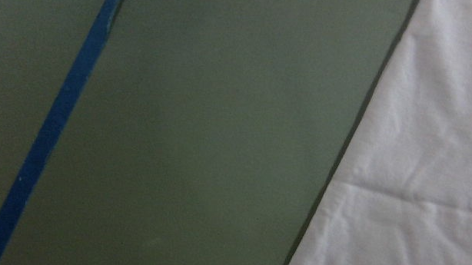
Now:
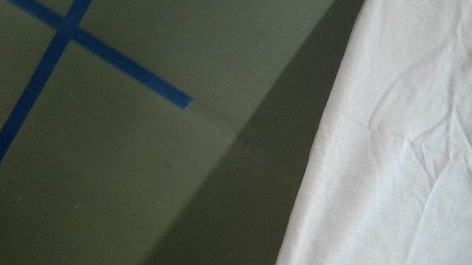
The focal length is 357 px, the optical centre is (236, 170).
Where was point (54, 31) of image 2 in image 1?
out of view
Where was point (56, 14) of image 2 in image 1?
out of view
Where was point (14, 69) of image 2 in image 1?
out of view
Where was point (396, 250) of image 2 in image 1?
out of view
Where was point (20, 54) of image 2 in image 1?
out of view
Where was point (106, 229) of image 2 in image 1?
out of view
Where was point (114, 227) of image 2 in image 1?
out of view
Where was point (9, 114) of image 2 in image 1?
out of view
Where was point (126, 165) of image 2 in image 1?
out of view
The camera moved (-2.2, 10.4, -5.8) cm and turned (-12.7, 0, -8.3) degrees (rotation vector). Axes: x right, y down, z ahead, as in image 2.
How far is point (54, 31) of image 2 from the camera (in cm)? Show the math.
Match in image 1: out of view, so can't triangulate
Depth by eye ≈ 22.7 cm
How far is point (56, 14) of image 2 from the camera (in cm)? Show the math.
Match in image 1: out of view, so can't triangulate
Depth by eye ≈ 22.6 cm
